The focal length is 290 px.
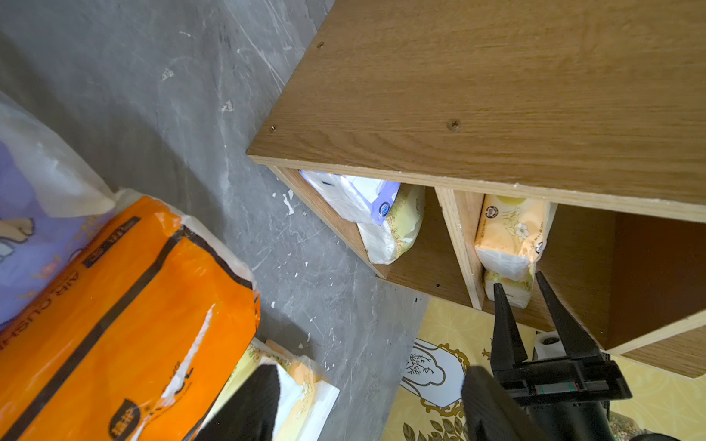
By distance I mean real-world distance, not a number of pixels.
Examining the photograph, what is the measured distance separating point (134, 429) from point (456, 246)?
8.64 inches

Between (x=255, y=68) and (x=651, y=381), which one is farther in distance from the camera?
(x=651, y=381)

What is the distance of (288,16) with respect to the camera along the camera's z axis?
0.261 meters

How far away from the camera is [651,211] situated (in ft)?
0.381

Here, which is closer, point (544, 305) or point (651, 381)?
point (544, 305)

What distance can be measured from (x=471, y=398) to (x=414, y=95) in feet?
0.563

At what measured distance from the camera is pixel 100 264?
0.422 feet

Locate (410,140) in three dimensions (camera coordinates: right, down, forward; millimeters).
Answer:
(37, -47, 179)

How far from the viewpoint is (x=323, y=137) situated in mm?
216

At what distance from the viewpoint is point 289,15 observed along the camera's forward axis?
263 millimetres

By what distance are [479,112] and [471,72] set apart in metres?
0.034

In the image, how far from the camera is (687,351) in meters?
0.299

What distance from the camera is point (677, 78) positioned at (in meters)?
0.128

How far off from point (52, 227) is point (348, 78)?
0.198 m

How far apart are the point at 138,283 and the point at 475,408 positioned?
139 millimetres

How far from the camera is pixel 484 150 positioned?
6.05 inches

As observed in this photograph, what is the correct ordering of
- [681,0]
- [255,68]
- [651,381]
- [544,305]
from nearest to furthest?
[681,0] → [255,68] → [544,305] → [651,381]

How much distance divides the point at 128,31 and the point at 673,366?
0.557 meters

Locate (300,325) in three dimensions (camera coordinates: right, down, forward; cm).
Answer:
(-6.1, 11.7, 34.7)

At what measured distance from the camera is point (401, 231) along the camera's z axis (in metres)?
0.362

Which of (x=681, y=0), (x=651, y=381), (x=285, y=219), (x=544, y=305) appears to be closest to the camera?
(x=681, y=0)

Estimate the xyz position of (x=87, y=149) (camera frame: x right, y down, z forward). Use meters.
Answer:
(-0.147, -0.037, 0.167)

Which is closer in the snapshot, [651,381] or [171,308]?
[171,308]
